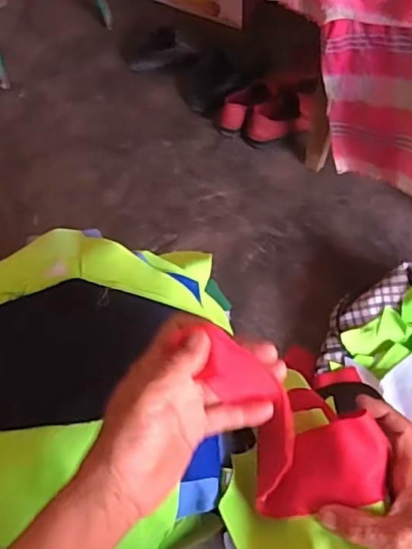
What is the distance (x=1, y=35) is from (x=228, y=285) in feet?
3.185

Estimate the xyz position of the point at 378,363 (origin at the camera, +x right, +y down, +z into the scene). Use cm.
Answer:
(27.8, 14.2, 89.4)

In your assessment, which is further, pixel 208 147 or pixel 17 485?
pixel 208 147

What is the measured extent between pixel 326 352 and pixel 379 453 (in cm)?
51.0

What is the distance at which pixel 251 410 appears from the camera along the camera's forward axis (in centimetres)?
40.1

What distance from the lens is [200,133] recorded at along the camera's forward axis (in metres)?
1.195

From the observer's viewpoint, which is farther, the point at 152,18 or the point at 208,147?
the point at 152,18

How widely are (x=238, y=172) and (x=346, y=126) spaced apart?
25.4 centimetres

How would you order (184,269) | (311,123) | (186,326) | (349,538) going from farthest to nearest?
(311,123), (184,269), (349,538), (186,326)

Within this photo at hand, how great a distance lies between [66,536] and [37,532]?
0.055 ft

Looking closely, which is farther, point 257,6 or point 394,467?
point 257,6

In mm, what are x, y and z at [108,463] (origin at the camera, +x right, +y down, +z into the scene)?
(-56, 108, 320)

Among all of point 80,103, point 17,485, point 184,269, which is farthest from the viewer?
point 80,103

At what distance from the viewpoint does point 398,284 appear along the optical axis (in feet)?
2.991

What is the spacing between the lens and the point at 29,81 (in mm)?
1363

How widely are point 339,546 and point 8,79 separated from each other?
127.9 centimetres

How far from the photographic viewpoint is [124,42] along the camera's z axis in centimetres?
139.5

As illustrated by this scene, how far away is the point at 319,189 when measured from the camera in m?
1.163

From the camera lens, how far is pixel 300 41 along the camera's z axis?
1.429 metres

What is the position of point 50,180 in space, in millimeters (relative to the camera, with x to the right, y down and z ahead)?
(-326, -198, 1156)

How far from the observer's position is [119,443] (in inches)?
12.66

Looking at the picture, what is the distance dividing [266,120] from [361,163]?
23.6 centimetres

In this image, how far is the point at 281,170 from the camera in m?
1.186
